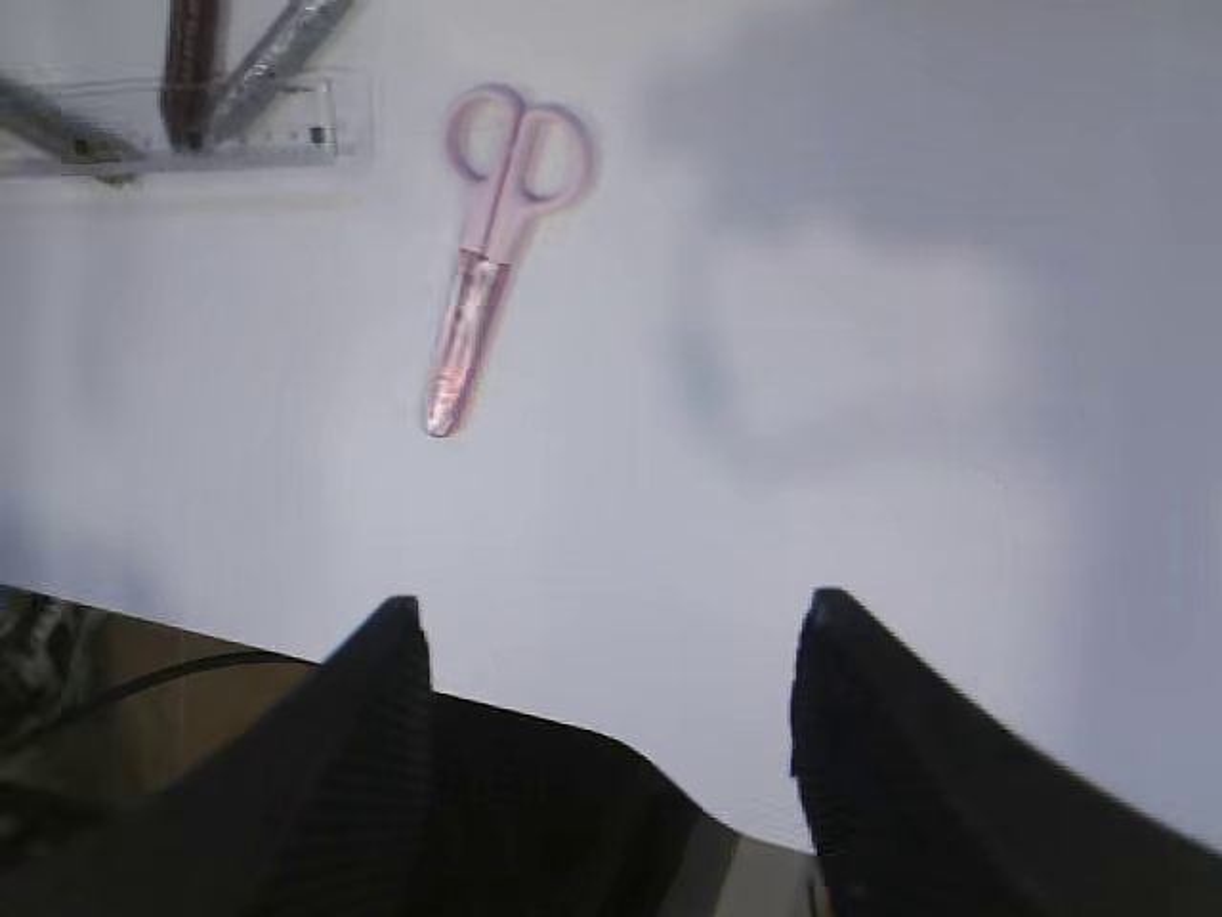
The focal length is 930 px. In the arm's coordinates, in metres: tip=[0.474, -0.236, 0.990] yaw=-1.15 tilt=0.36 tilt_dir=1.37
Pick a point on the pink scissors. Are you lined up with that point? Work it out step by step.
Pink scissors: at (503, 205)
Going straight down, the gripper lands at: (771, 375)
Gap right in the image ~ -0.093 m
Gap up in the image ~ 0.054 m
Image right, in the arm's axes = (cos(yaw), sin(yaw)) = (cos(-1.15), sin(-1.15)) = (0.408, -0.913)
Image up, in the arm's axes = (-sin(yaw), cos(yaw)) = (0.913, 0.408)
Move = gap right * image right + gap up * image up = -0.093 * (0.408, -0.913) + 0.054 * (0.913, 0.408) = (0.011, 0.107) m
New position = tip + move = (0.474, -0.236) + (0.011, 0.107) = (0.485, -0.129) m
Length of the move = sqrt(0.011**2 + 0.107**2) = 0.108 m
Lined up (within 0.02 m)? 0.108 >= 0.02, so no
